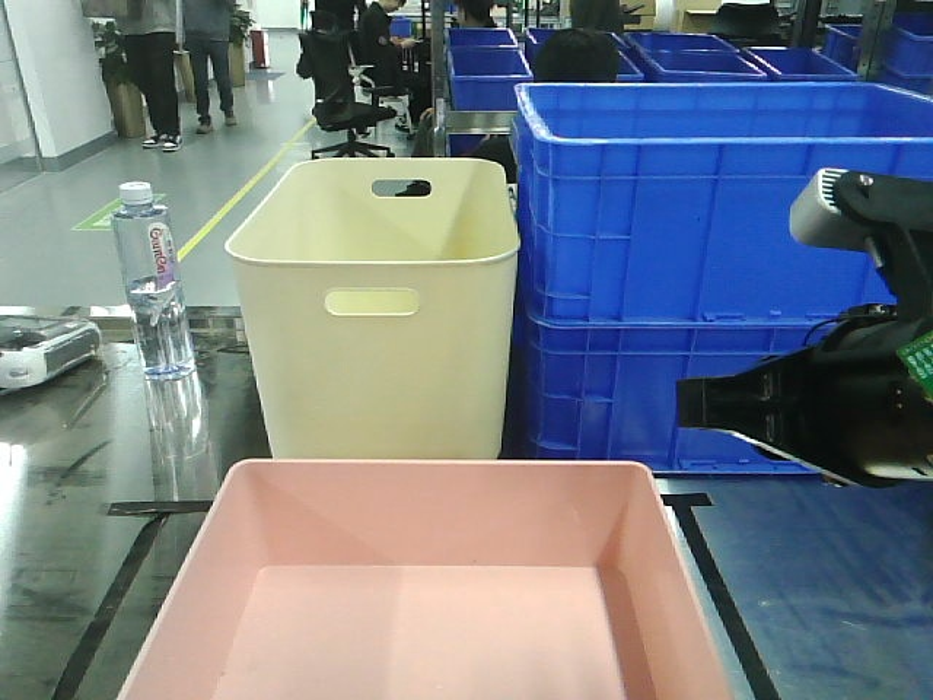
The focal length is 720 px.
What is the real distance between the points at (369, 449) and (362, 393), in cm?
6.2
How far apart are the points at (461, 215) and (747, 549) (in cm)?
52.4
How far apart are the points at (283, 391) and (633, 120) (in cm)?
51.8
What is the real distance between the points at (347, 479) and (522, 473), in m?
0.136
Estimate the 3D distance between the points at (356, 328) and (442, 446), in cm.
14.2
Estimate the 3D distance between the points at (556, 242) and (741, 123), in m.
0.393
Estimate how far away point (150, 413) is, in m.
0.815
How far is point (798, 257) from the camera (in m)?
0.611
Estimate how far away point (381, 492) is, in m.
0.564
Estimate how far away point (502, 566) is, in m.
0.588
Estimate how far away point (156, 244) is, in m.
0.809
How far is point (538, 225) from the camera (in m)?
0.627
